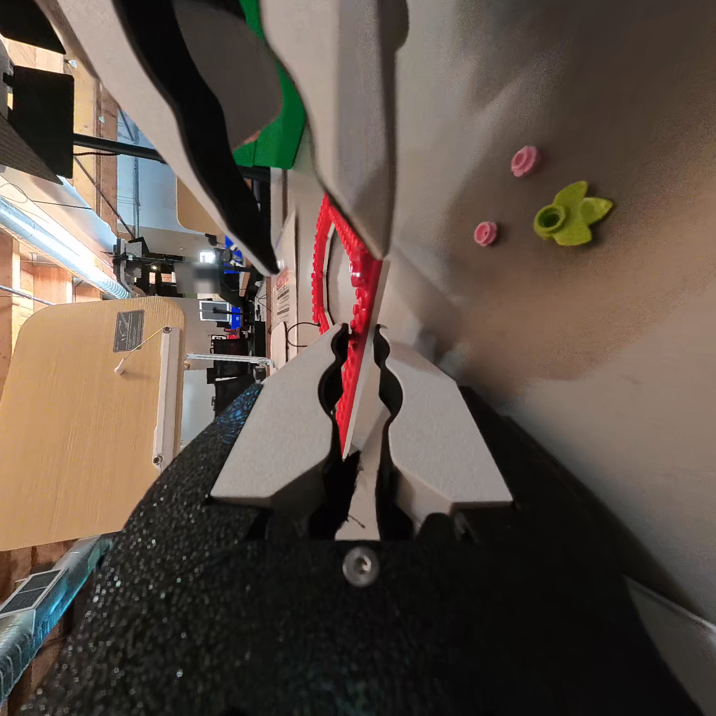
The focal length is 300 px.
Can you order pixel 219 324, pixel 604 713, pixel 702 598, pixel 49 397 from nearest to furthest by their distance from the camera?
pixel 604 713
pixel 702 598
pixel 49 397
pixel 219 324

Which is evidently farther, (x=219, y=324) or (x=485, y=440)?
(x=219, y=324)

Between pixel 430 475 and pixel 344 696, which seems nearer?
pixel 344 696

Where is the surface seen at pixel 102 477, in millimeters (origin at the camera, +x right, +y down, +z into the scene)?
(-338, 159, 398)

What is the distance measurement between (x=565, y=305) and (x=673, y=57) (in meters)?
0.052

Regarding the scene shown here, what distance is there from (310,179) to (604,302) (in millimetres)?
332

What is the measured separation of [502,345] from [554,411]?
0.026 metres

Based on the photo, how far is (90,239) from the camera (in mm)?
4478

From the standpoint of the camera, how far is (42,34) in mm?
451

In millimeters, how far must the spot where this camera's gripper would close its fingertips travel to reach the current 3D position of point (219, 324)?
4611

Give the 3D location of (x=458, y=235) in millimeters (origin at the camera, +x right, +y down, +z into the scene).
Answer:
(39, -48, 118)

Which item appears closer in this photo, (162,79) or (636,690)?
(636,690)

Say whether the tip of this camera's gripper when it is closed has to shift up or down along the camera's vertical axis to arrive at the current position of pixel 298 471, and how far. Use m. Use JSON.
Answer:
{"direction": "down", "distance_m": 0.041}

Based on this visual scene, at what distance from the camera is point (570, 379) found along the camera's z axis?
8.0 centimetres

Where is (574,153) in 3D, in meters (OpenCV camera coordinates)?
(0.057, -0.054, 0.079)

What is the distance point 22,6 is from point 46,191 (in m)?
4.448

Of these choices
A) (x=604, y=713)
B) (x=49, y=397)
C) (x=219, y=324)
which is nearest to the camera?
(x=604, y=713)

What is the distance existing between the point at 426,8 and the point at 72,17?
0.140m

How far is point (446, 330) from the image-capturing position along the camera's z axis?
125 millimetres

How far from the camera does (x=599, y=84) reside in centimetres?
7.3

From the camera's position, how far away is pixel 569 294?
0.080 metres

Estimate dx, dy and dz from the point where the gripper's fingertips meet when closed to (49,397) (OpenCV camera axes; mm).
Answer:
(-439, 71, 275)

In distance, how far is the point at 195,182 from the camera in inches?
3.46

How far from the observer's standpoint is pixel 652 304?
0.212 ft

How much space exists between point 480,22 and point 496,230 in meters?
0.078

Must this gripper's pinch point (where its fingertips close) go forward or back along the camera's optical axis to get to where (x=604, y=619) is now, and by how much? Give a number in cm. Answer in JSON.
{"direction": "back", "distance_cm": 10.5}

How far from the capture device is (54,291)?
4.447 meters
